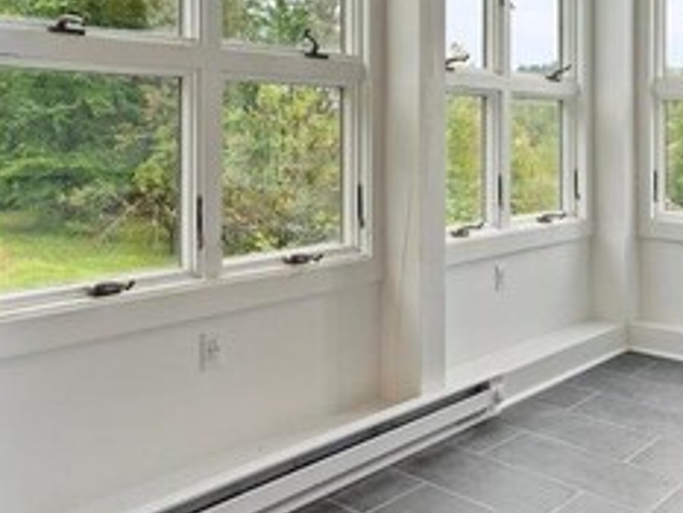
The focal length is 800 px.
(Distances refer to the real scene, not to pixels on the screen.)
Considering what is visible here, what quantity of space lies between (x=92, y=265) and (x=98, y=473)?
0.60m

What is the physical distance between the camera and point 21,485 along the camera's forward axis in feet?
7.54

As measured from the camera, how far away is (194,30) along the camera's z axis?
2.54 meters

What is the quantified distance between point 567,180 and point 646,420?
1.45m

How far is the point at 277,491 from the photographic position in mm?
2596

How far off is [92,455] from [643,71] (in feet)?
10.8

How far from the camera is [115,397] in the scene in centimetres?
248

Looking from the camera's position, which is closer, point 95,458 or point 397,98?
point 95,458

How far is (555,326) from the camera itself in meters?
4.31

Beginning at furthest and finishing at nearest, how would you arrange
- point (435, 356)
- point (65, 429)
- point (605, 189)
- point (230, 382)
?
point (605, 189), point (435, 356), point (230, 382), point (65, 429)

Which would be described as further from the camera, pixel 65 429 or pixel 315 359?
pixel 315 359

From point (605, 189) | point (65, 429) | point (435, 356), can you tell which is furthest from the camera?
point (605, 189)

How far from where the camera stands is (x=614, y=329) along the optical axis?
435 cm

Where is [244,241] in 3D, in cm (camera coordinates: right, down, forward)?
(-34, -7, 286)

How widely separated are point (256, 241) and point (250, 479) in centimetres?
81

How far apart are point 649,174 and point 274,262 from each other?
93.8 inches

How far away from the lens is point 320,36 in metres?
2.98

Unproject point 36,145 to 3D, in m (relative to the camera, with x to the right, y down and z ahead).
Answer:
(-0.86, -0.33, 2.25)

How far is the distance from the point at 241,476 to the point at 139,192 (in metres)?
0.92

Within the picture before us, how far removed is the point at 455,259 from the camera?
3.64 metres

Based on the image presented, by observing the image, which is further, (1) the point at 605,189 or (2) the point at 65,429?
(1) the point at 605,189

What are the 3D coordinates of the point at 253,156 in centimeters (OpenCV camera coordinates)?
(-31, -37, 283)

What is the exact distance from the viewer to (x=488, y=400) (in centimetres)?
339
